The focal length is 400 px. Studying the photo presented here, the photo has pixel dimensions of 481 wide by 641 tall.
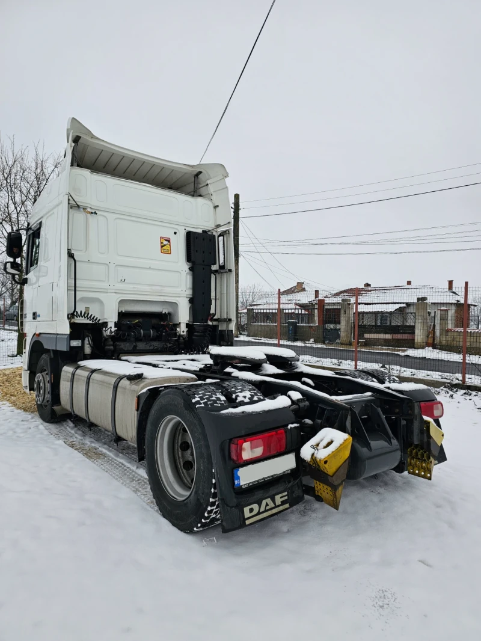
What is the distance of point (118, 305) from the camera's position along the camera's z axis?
5.32m

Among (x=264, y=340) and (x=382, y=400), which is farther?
(x=264, y=340)

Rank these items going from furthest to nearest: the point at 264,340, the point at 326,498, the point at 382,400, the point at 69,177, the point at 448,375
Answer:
the point at 264,340 → the point at 448,375 → the point at 69,177 → the point at 382,400 → the point at 326,498

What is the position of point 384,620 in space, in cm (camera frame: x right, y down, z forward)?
(69, 144, 193)

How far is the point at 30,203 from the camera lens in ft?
49.0

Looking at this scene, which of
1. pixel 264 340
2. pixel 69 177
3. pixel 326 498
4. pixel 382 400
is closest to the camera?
pixel 326 498

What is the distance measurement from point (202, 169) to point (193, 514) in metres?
5.04

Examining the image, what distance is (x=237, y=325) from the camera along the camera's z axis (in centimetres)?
2692

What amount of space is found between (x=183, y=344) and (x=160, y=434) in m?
2.86

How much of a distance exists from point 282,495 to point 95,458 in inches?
95.1

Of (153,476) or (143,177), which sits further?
(143,177)

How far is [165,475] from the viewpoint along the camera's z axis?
9.66ft

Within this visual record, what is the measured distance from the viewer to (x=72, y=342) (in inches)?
195

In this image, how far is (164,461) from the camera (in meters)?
2.97

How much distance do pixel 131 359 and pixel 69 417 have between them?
5.09 feet

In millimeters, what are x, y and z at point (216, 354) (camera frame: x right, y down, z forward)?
(-209, 291, 3445)

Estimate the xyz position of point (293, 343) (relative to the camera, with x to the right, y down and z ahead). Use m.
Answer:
(2.68, 1.15, 20.47)

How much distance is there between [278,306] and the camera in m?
11.0

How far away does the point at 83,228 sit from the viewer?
5.01m

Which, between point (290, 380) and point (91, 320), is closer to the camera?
point (290, 380)

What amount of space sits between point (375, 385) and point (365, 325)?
627 inches

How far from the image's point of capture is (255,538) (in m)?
2.67

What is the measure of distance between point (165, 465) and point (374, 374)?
2096 millimetres
